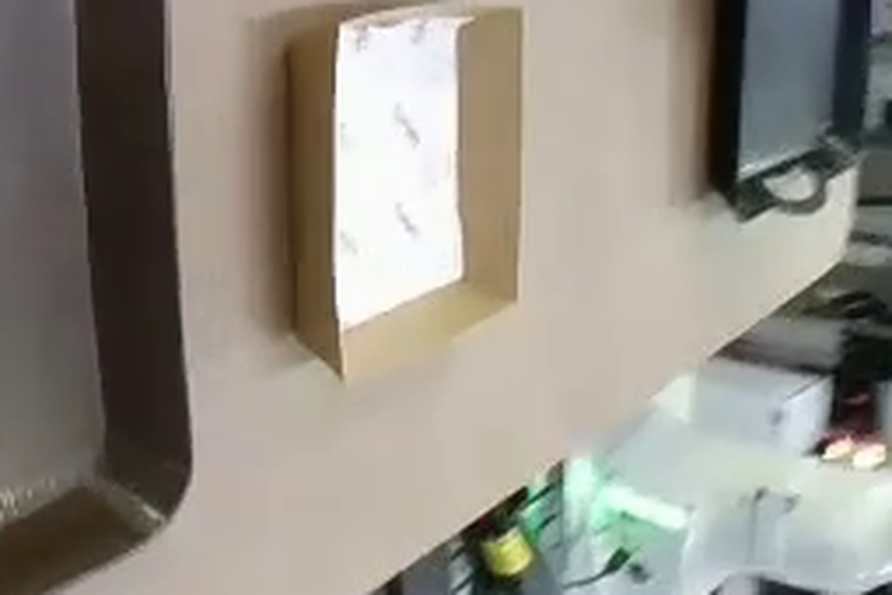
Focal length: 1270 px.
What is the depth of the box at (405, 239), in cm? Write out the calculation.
True size ≈ 15.4 cm
Edge pixels: (405, 8), (405, 365)
Size in pixels = 365 − 8 = 357 px
Distance from the camera = focal length × true size ÷ size in pixels = 1270 × 15.4 ÷ 357 = 54.8 cm
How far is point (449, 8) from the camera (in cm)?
52.6
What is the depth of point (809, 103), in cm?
99.3
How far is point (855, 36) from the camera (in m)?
1.029
